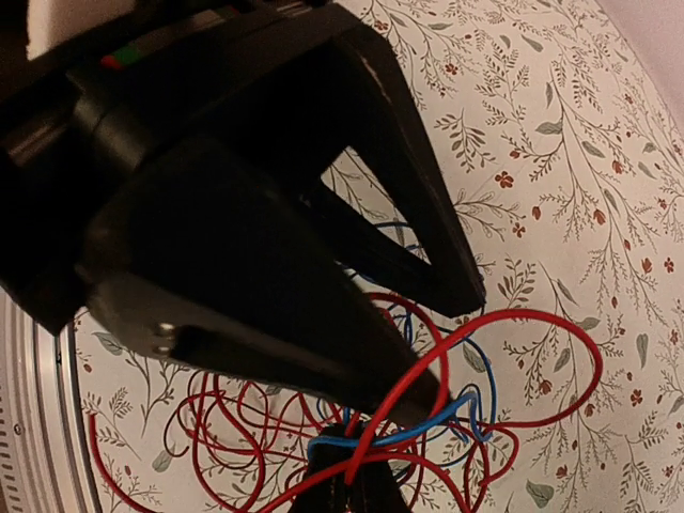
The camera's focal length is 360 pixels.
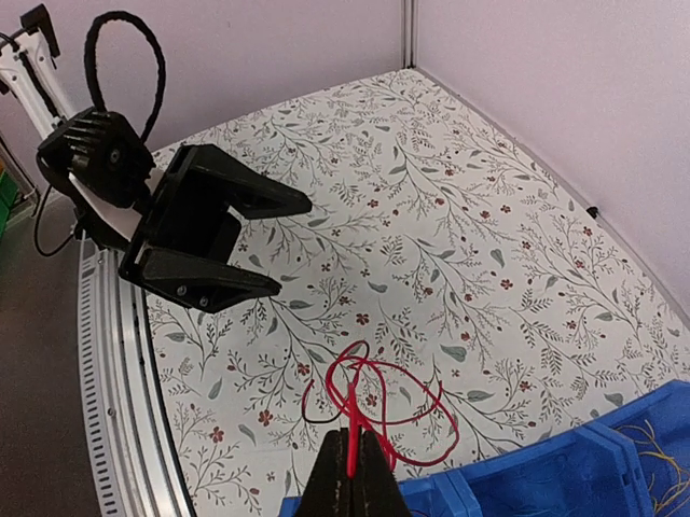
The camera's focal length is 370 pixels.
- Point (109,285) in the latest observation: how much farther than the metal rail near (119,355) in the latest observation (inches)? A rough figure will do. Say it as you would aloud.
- Three inches.
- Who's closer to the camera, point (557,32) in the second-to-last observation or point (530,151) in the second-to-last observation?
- Point (530,151) in the second-to-last observation.
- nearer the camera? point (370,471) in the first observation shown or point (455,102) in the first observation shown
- Point (370,471) in the first observation shown.
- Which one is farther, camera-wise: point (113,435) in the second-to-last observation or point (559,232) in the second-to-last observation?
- Point (559,232) in the second-to-last observation.
